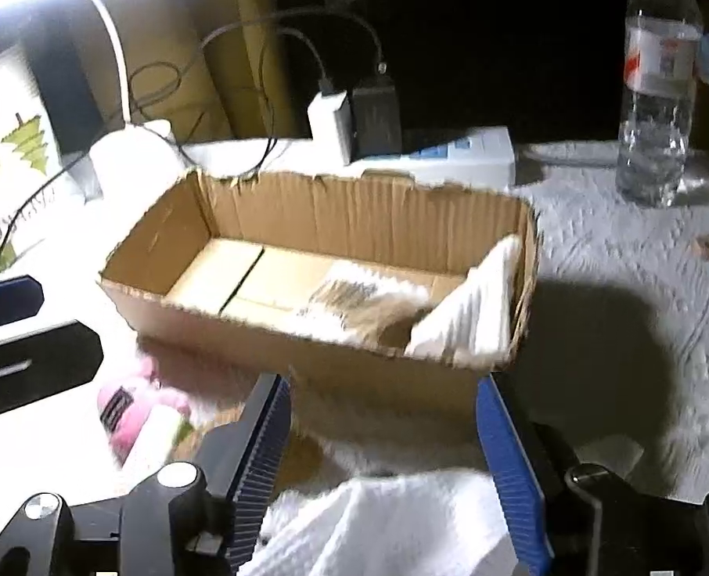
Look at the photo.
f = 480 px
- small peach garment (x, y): not found
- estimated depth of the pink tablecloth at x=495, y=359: not visible
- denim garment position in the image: can't see any denim garment
